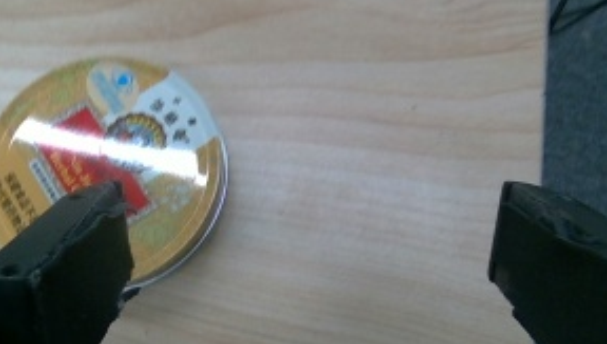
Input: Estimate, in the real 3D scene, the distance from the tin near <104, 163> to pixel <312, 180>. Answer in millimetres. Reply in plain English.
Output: The distance is about 66 millimetres.
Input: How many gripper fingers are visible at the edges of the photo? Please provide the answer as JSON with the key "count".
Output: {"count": 2}
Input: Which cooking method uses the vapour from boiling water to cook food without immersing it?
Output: Steaming
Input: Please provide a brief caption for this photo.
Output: Round item on a wooden tabletop
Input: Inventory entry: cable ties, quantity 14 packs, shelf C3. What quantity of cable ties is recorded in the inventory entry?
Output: The recorded quantity of cable ties is 14 packs.
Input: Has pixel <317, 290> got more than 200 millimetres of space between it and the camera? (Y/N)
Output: N
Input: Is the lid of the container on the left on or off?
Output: On
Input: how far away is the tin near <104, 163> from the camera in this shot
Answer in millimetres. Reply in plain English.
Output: 128 millimetres or so.
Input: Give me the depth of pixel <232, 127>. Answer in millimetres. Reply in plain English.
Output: 157 millimetres or so.
